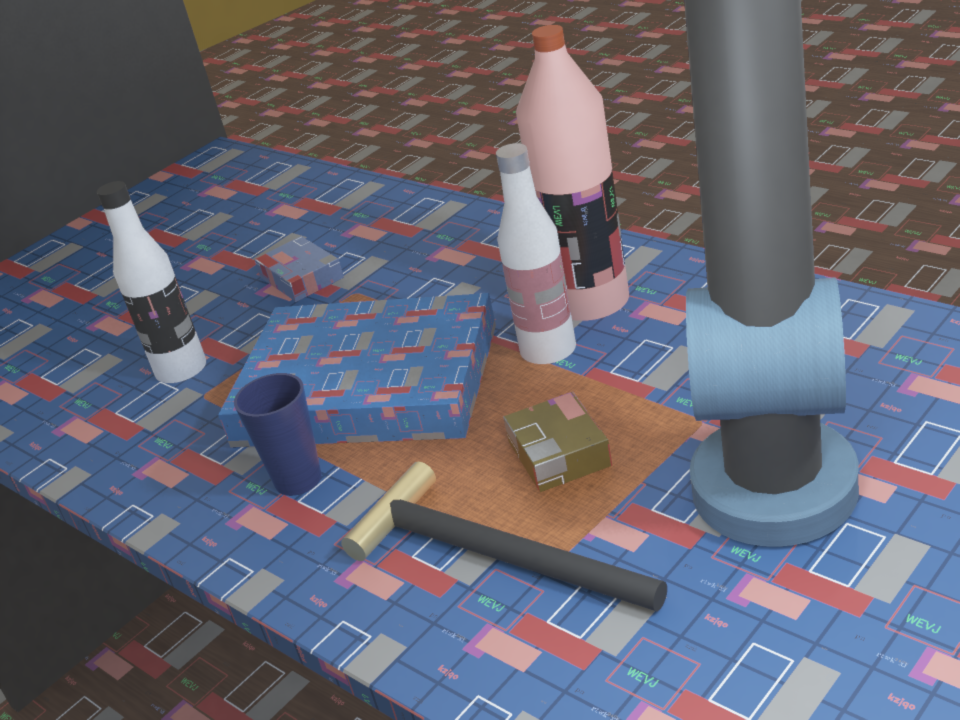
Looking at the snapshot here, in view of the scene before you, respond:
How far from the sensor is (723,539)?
1.055m

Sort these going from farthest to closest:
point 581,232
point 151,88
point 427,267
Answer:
point 151,88 → point 427,267 → point 581,232

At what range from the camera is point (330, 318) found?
4.523ft

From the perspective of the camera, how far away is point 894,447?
1109 mm

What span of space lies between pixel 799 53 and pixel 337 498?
0.582m

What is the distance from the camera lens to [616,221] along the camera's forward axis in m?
1.325

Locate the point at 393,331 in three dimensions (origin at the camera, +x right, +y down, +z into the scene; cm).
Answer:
(-9.2, -3.0, 133.3)

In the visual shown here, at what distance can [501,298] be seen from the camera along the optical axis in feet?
4.700

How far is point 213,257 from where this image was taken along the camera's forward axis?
164.6cm

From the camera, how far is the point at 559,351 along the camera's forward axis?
1305mm

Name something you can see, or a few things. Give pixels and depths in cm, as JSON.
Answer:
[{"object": "box", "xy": [376, 366], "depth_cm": 128.4}]

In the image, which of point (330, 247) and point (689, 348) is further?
point (330, 247)

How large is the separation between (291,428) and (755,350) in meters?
0.440

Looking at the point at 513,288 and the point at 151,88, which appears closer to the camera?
the point at 513,288

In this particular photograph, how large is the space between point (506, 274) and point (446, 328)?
0.315 ft

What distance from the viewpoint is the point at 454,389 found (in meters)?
1.226

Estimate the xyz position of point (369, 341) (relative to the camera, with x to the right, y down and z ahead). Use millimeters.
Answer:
(-116, -19, 1326)

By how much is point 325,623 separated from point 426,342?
0.350 m
